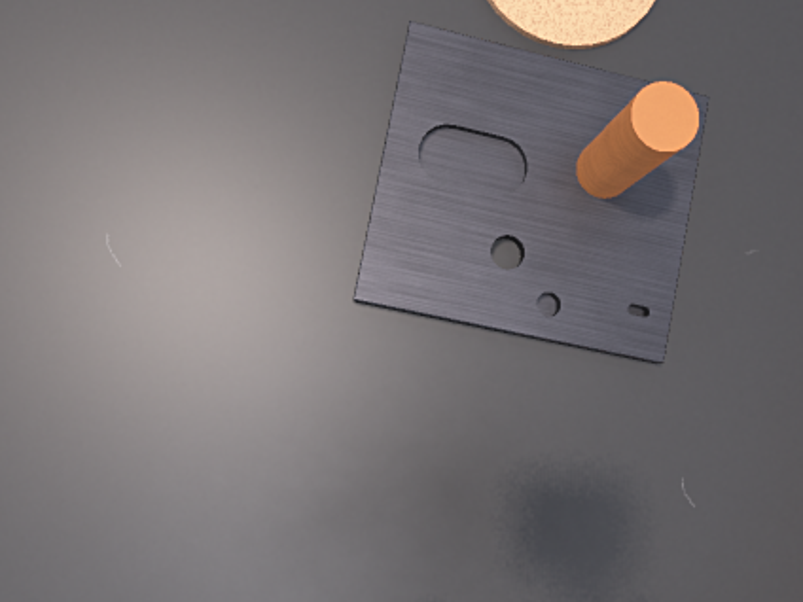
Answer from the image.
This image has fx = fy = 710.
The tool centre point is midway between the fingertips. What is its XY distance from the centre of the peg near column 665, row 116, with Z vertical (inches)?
7 in

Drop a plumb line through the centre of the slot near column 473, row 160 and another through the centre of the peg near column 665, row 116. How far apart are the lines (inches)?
2 in

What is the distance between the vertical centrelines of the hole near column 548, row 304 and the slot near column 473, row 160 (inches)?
3 in

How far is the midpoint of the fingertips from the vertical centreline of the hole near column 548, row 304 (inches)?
4 in

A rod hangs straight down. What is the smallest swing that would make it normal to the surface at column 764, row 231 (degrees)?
0°

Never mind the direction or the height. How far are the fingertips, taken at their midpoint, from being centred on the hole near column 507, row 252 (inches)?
5 in

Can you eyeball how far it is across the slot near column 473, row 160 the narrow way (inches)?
1 in

